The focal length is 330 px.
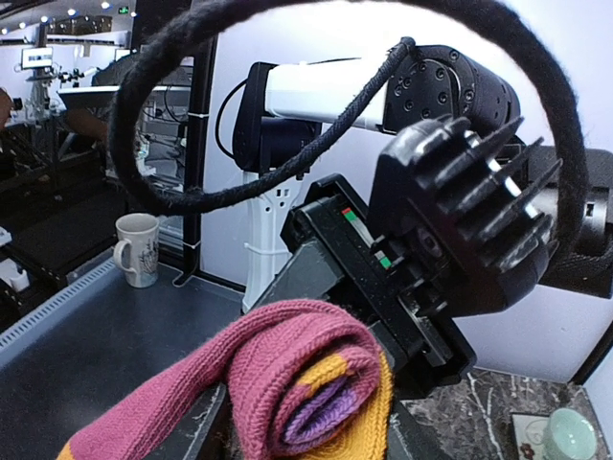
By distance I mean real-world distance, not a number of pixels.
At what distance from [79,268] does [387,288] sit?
769 millimetres

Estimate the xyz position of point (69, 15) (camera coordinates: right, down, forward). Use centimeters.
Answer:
(-292.5, -275.3, 287.5)

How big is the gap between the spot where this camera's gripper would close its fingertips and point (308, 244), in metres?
0.05

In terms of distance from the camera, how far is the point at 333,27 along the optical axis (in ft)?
1.55

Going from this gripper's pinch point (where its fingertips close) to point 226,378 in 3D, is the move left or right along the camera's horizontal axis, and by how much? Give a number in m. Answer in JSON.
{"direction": "left", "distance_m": 0.020}

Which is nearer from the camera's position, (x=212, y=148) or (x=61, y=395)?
(x=61, y=395)

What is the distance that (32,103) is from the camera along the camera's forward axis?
2.35 metres

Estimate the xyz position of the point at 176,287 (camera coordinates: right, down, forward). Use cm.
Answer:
(-26.2, 12.5, 67.5)

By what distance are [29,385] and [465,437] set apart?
2.353 ft

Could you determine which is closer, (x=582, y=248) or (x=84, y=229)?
(x=582, y=248)

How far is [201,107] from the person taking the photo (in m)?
0.57

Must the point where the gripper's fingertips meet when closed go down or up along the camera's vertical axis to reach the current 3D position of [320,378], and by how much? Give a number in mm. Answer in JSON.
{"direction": "up", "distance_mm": 20}

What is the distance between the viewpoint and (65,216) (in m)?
2.38

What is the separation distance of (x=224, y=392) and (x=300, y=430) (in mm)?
26

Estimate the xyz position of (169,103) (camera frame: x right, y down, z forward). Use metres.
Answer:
(-0.329, -0.327, 0.757)

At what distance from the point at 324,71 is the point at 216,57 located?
39.1 cm

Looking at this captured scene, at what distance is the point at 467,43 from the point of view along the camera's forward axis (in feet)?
1.38

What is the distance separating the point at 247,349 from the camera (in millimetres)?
85

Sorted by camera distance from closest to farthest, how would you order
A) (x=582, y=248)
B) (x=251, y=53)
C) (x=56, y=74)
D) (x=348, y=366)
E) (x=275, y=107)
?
(x=348, y=366) < (x=582, y=248) < (x=275, y=107) < (x=251, y=53) < (x=56, y=74)

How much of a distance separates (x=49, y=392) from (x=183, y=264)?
433mm

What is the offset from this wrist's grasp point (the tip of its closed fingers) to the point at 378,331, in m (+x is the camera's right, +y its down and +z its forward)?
(0.027, -0.018, 0.013)

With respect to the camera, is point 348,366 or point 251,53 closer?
point 348,366

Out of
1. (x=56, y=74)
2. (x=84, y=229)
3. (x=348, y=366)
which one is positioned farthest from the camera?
(x=56, y=74)

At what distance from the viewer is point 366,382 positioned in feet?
0.23

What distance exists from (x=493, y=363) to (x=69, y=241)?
2581 millimetres

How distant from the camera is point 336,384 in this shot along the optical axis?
2.74 inches

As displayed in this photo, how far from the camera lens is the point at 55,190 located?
109.16 inches
